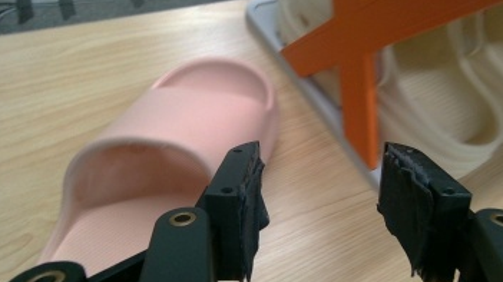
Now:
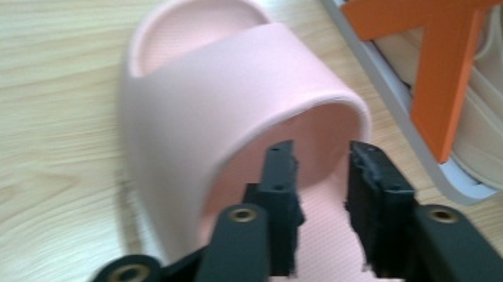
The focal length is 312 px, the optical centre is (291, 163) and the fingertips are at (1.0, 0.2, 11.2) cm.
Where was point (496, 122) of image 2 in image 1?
[404, 132]
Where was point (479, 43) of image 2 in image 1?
[380, 73]
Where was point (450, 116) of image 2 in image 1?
[369, 131]
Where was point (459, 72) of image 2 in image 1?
[365, 98]
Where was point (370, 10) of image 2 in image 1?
[301, 54]
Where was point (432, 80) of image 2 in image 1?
[352, 105]
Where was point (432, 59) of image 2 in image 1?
[348, 89]
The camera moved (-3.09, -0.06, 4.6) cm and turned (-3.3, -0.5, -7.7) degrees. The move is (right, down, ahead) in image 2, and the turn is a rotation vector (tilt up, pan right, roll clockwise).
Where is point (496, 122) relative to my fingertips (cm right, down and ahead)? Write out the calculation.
Same point in image 1: (404, 132)
Lens distortion: small
Corrected for the turn = (404, 132) rotated by (3.3, 0.5, 7.7) degrees = (412, 129)
Parallax in x = 412 − 496 = -84 px
Pixels from centre = 412 − 291 = 121 px
Depth = (focal length × move right − pixels from centre × move ahead) ÷ parallax = (312 × (-3.09) − 121 × 4.6) ÷ (-84) = (-964.08 − 556.6) ÷ (-84) = -1520.68 ÷ (-84) = 18.1 cm
Right of the camera = (x − centre x) × depth ÷ focal length = (496 − 291) × 18.1 ÷ 312 = 11.9 cm
Down from the camera = (y − centre y) × depth ÷ focal length = (122 − 163) × 18.1 ÷ 312 = -2.4 cm
Offset = (right, down, depth) − fingertips = (11.9, -2.4, 18.1) − (1.0, 0.2, 11.2) = (10.9, -2.6, 6.9) cm
Between the fingers? no
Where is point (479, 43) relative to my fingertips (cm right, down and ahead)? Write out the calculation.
Same point in image 1: (380, 73)
Lens distortion: small
Corrected for the turn = (380, 73) rotated by (3.3, 0.5, 7.7) degrees = (397, 66)
Parallax in x = 397 − 479 = -82 px
Pixels from centre = 397 − 291 = 106 px
Depth = (focal length × move right − pixels from centre × move ahead) ÷ parallax = (312 × (-3.09) − 106 × 4.6) ÷ (-82) = (-964.08 − 487.6) ÷ (-82) = -1451.68 ÷ (-82) = 17.7 cm
Right of the camera ≈ 10.8 cm
Down from the camera ≈ -6.9 cm
Offset = (right, down, depth) − fingertips = (10.8, -6.9, 17.7) − (1.0, 0.2, 11.2) = (9.8, -7.1, 6.5) cm
Between the fingers? no
